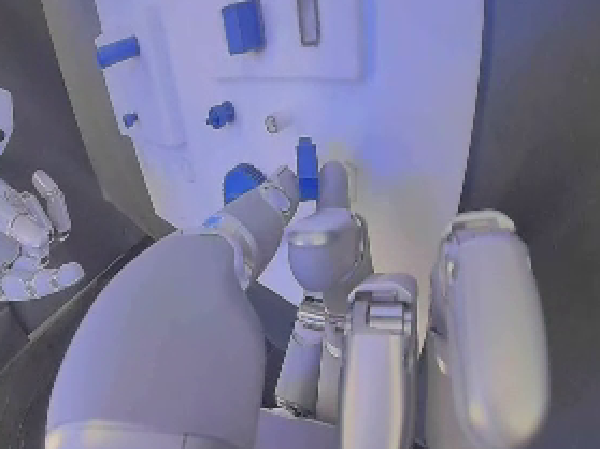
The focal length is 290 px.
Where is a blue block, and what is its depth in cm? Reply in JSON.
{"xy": [244, 20], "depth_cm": 13.0}
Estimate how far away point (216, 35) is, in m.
0.17
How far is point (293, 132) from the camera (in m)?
0.17
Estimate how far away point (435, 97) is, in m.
0.10
